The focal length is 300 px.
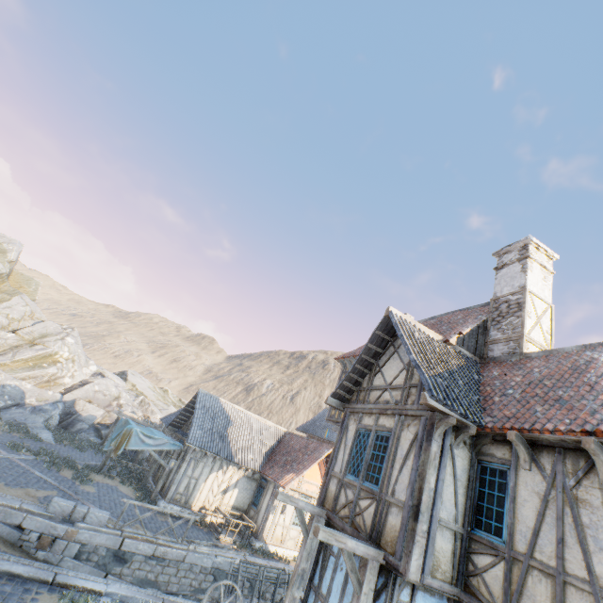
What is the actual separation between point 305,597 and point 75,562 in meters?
8.92

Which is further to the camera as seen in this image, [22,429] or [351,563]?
[22,429]

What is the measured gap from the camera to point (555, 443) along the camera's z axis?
5367mm

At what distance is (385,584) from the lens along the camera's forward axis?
5.86 meters

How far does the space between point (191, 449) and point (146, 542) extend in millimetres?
5601

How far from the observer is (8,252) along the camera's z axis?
28.4m

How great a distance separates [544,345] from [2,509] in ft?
61.2

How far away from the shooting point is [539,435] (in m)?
5.36

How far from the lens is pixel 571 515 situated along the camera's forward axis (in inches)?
187

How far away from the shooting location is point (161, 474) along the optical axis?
17.2 metres

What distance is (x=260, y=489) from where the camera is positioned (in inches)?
743

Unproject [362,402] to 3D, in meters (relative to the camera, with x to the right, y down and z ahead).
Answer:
(1.91, 3.18, 9.45)

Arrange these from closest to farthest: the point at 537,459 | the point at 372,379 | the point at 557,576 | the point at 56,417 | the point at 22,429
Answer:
1. the point at 557,576
2. the point at 537,459
3. the point at 372,379
4. the point at 22,429
5. the point at 56,417

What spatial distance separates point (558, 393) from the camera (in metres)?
6.24

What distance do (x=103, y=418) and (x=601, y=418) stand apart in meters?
32.5

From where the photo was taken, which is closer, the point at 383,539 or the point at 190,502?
the point at 383,539

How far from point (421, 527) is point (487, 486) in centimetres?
161

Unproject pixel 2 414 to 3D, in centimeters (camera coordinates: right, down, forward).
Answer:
(-1936, 729, 1952)

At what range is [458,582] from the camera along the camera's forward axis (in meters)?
5.59

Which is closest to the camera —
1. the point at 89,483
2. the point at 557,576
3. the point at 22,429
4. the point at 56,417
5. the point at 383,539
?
the point at 557,576

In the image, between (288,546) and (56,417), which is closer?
(288,546)

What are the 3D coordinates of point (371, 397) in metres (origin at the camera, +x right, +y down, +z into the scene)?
(2.15, 2.92, 9.22)

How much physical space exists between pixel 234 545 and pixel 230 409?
297 inches
